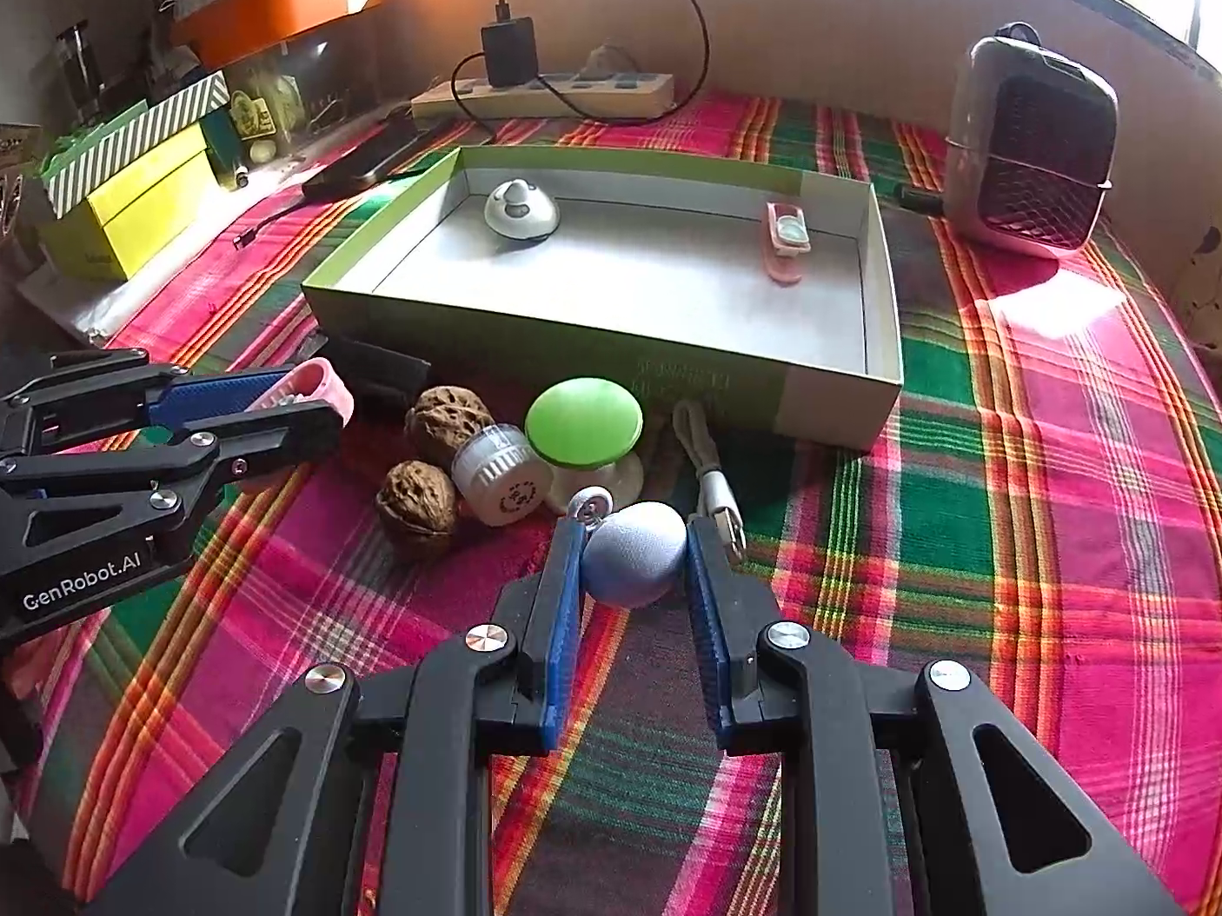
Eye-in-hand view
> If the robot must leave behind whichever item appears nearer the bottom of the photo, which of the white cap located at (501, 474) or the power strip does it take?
the power strip
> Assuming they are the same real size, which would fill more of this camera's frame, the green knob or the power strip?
the green knob
